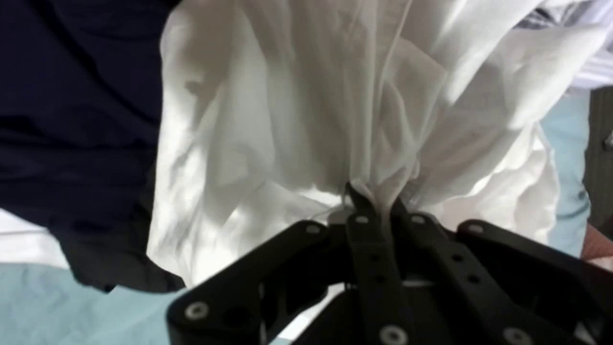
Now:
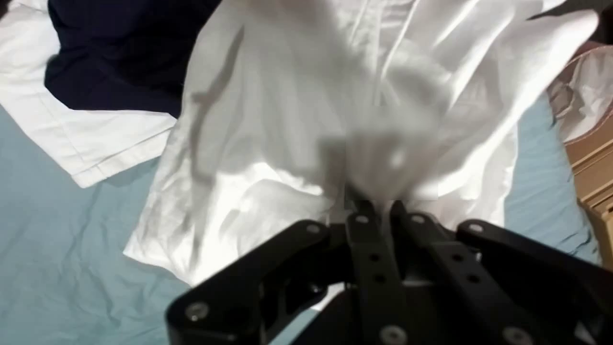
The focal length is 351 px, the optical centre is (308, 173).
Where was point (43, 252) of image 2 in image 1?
out of view
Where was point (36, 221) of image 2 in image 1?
out of view
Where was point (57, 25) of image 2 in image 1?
out of view
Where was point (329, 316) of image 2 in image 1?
on the gripper
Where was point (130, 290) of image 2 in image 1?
out of view
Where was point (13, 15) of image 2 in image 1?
out of view
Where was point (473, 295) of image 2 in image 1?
on the gripper
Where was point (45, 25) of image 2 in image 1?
out of view
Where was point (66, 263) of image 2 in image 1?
out of view
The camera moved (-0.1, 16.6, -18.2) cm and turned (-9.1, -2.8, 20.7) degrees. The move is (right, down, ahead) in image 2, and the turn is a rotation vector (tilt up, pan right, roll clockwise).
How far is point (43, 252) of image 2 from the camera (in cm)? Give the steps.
In image 1: out of view, so can't triangulate
Estimated depth ≈ 69.1 cm
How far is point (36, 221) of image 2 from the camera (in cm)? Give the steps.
In image 1: out of view, so can't triangulate
Estimated depth ≈ 64.9 cm
